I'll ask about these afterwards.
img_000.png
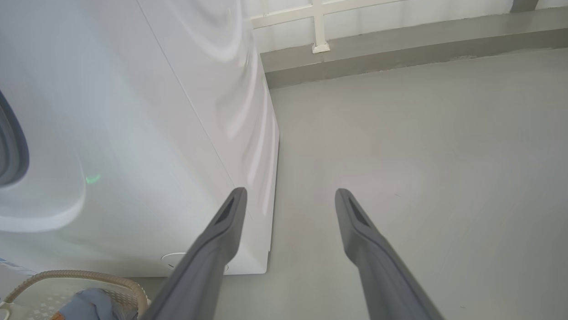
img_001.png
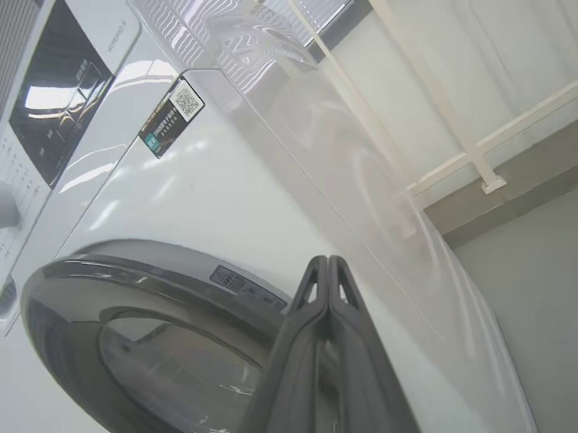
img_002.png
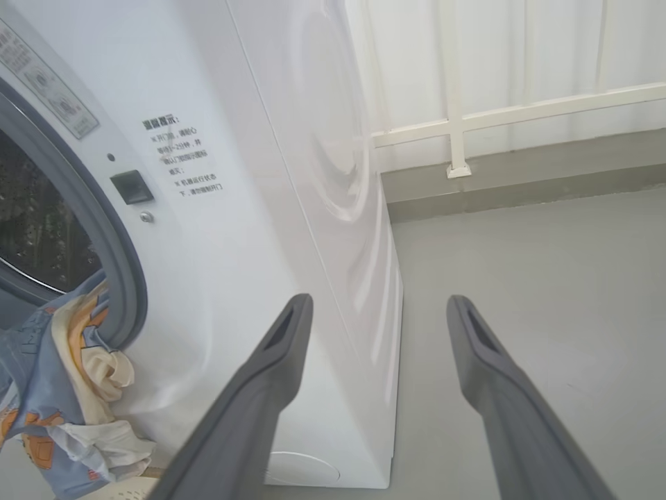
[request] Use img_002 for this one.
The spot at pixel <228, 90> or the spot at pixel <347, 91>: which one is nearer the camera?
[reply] Of the spot at pixel <228, 90> and the spot at pixel <347, 91>, the one in front from the camera's view is the spot at pixel <228, 90>.
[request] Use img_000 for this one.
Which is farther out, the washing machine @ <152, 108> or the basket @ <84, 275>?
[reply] Between the washing machine @ <152, 108> and the basket @ <84, 275>, the one lying at greater depth is the basket.
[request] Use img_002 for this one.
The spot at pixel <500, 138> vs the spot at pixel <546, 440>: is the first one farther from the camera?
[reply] Yes
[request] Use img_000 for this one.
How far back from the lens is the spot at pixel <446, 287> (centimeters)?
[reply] From where the picture was taken, the spot at pixel <446, 287> is about 34.1 centimeters away.
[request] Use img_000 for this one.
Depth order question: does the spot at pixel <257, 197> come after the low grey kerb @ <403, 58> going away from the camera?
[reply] No
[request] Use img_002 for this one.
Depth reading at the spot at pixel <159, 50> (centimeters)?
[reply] From the lens, the spot at pixel <159, 50> is about 16.8 centimeters away.
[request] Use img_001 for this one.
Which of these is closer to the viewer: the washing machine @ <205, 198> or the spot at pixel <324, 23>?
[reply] From the camera's viewpoint, the closer of the washing machine @ <205, 198> and the spot at pixel <324, 23> is the washing machine @ <205, 198>.
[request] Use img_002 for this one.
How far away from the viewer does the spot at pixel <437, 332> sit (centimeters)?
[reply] As far as I can tell, the spot at pixel <437, 332> is 64.2 centimeters from the camera.
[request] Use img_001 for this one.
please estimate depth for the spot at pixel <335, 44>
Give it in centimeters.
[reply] Relative to the camera, the spot at pixel <335, 44> sits at a depth of 88.8 centimeters.
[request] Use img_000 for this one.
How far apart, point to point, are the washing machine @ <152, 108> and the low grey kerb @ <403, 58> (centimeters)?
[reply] Going straight from the washing machine @ <152, 108> to the low grey kerb @ <403, 58> covers 94.2 centimeters.
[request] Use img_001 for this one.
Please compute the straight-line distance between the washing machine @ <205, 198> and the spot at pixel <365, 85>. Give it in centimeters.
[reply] The spot at pixel <365, 85> lies at a distance from the washing machine @ <205, 198> of about 84.3 centimeters.
